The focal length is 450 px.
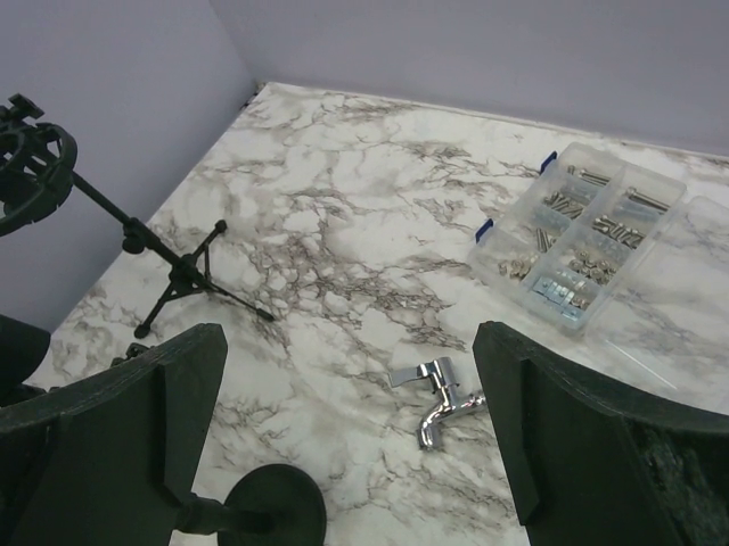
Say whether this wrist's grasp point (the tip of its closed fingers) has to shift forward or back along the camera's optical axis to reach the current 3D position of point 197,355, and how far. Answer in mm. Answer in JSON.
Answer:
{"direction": "back", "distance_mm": 23}

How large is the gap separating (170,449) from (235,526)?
30.9 centimetres

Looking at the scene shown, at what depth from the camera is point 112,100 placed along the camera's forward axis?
26.01 inches

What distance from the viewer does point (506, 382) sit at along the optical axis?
11.9cm

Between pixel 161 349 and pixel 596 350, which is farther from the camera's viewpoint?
pixel 596 350

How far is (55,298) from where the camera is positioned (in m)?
0.680

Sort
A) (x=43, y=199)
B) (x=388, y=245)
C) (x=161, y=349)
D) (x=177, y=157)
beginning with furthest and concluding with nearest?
(x=177, y=157)
(x=388, y=245)
(x=43, y=199)
(x=161, y=349)

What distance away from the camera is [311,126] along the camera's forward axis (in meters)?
0.727

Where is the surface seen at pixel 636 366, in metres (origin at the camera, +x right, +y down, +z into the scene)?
(0.251, 0.086, 0.415)

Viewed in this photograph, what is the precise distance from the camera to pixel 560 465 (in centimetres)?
8.6

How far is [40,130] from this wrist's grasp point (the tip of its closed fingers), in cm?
31.5

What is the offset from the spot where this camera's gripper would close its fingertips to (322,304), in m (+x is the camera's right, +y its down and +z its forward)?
(-0.048, 0.015, 0.397)

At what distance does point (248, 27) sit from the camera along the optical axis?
751mm

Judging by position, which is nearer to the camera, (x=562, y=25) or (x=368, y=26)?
(x=562, y=25)

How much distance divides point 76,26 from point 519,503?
759 mm

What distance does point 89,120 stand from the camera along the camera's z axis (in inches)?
25.33

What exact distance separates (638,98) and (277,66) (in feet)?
1.906

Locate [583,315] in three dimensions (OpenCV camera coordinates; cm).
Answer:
(21.0, 3.9, 43.2)

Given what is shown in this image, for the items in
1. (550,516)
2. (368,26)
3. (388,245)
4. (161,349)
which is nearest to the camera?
(550,516)

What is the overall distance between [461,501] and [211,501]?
0.215 metres

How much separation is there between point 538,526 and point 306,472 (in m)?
0.391

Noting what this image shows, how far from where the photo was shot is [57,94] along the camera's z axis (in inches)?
23.64

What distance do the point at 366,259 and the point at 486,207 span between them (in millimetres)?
163

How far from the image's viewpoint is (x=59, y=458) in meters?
0.070

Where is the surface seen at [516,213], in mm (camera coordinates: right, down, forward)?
(170, -71, 509)

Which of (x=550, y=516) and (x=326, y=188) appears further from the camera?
(x=326, y=188)

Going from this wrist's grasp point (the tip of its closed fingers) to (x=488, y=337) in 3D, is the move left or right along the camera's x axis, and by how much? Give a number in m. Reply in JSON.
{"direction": "right", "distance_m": 0.043}
